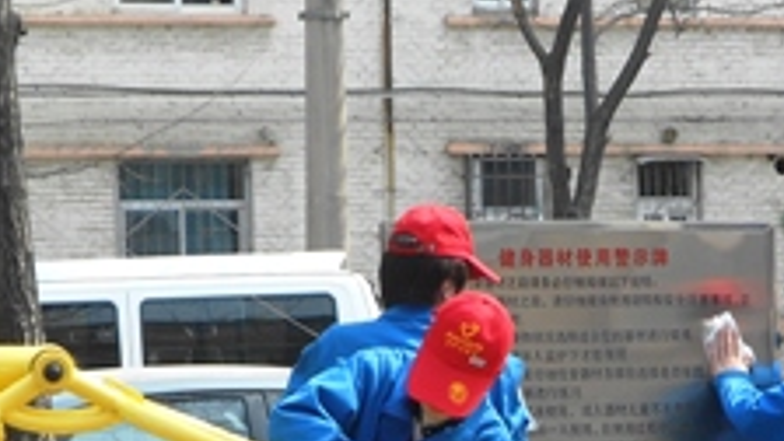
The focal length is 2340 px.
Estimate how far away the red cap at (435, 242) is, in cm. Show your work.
Opposite edges: (385, 244), (499, 276)
Physical size ≈ 26.6 cm
Size in pixels = √((499 − 385)² + (276 − 244)²) = 118 px
Depth = focal length × physical size ÷ size in pixels = 2340 × 26.6 ÷ 118 = 527.5 cm
